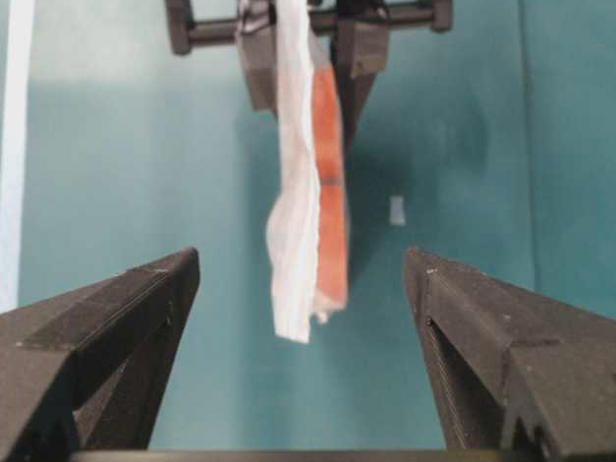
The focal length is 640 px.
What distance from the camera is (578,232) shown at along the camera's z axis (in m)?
0.409

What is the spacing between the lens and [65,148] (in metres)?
0.432

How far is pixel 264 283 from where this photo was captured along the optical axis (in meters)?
0.411

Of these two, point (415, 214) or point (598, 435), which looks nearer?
point (598, 435)

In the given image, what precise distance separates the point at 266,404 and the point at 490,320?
0.325 metres

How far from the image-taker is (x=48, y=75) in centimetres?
44.0

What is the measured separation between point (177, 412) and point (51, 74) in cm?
24.5

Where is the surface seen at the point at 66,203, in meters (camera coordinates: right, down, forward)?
(-0.162, -0.018, 0.426)

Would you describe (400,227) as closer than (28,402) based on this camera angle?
No

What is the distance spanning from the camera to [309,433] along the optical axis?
39.7 cm

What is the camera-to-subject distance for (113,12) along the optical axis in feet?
1.456

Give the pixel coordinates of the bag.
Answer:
(308, 222)

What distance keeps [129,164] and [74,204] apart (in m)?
0.045

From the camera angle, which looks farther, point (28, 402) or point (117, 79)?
point (117, 79)

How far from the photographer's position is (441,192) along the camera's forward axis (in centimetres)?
41.5

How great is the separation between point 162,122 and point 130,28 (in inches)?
2.84

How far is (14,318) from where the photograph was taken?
9.5 centimetres

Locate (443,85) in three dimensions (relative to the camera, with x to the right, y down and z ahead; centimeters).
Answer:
(9.0, -9.7, 42.6)
